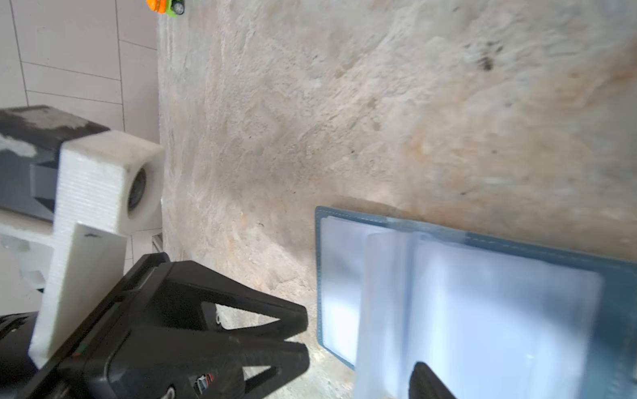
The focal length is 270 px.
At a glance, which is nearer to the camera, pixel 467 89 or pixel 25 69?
pixel 467 89

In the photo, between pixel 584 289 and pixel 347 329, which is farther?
pixel 347 329

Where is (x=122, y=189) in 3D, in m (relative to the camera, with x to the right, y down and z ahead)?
(-0.066, -0.003, 0.093)

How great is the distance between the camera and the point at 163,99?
1.547ft

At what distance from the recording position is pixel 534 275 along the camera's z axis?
111 mm

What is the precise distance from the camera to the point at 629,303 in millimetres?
90

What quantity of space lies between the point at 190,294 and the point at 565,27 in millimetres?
196

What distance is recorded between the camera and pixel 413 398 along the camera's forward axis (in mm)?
79

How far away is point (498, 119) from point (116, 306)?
0.191m

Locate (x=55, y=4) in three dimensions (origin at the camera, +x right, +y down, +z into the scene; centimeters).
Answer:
(-39.8, -27.5, 44.3)

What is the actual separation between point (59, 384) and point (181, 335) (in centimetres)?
4.1

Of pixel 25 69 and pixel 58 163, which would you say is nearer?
pixel 58 163

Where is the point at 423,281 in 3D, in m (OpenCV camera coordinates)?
(0.057, 0.043, 0.146)

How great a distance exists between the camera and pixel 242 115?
28.5 centimetres

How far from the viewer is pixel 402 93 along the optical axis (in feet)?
0.503

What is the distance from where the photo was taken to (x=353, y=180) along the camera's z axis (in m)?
0.182

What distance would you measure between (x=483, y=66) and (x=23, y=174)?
0.579ft

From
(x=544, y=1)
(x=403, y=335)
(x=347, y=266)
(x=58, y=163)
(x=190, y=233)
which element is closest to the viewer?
(x=58, y=163)

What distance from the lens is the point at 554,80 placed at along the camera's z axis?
0.107m

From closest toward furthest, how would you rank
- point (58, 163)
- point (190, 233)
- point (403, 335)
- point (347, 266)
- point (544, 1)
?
point (58, 163) → point (544, 1) → point (403, 335) → point (347, 266) → point (190, 233)

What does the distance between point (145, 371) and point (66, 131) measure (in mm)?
84

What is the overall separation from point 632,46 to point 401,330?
0.147 m

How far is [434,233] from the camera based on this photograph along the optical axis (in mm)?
140
